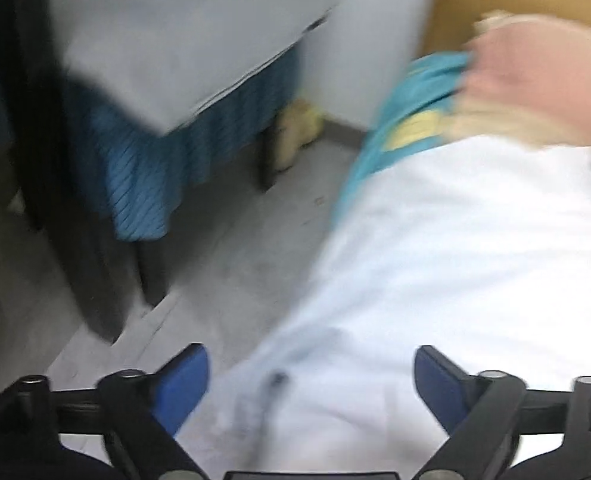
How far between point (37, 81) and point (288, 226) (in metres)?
0.569

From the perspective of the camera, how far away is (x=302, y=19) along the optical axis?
0.538m

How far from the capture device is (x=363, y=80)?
2.915 feet

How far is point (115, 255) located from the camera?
73.6 centimetres

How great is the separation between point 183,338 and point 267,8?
1.601 feet

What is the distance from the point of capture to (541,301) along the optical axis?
0.835 ft

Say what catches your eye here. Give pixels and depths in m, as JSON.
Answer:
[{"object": "grey cushion", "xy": [184, 34], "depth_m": 0.416}]

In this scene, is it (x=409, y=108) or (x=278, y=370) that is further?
(x=409, y=108)

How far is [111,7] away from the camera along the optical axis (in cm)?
42.3

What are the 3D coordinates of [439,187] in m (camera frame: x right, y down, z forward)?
(0.106, -0.039, 0.314)

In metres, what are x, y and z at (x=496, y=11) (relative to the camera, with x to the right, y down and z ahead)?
(0.295, -0.343, 0.549)

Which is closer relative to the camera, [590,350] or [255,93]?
[590,350]

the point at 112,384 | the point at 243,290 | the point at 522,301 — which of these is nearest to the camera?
the point at 112,384

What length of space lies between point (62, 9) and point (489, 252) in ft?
1.585

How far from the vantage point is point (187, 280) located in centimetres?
72.9

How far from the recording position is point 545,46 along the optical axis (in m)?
0.379

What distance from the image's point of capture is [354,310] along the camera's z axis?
263 millimetres

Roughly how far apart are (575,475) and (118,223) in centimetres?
54.4
